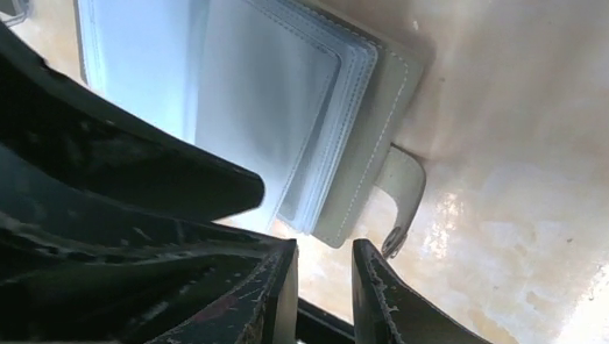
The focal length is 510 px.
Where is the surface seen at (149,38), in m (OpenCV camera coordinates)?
(-0.063, -0.054, 0.210)

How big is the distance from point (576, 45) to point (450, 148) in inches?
2.09

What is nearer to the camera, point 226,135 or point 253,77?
point 253,77

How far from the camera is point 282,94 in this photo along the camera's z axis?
0.18 m

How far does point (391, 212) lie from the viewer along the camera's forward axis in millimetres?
203

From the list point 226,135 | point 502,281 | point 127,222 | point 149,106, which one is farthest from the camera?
point 149,106

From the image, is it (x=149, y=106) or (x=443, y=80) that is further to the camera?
(x=149, y=106)

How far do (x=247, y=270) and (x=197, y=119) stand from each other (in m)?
0.10

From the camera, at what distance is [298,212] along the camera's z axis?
0.21 metres

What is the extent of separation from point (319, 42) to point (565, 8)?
7.3 centimetres

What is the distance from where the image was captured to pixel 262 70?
183 mm

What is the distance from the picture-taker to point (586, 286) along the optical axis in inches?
6.73

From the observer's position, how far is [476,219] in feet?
0.60

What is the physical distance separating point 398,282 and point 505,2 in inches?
3.39

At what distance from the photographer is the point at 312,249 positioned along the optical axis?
24.5 cm

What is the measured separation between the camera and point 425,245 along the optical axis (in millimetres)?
203

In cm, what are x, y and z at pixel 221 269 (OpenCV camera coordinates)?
(-2.3, 2.7, 14.1)

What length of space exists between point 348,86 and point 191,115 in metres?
0.08

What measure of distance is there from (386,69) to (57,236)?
114 mm

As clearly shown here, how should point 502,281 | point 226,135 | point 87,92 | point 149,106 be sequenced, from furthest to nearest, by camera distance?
point 149,106
point 226,135
point 502,281
point 87,92

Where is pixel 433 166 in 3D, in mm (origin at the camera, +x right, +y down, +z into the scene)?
(47, -2, 180)

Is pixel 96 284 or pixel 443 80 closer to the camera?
pixel 96 284

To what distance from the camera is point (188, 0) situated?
0.19 meters
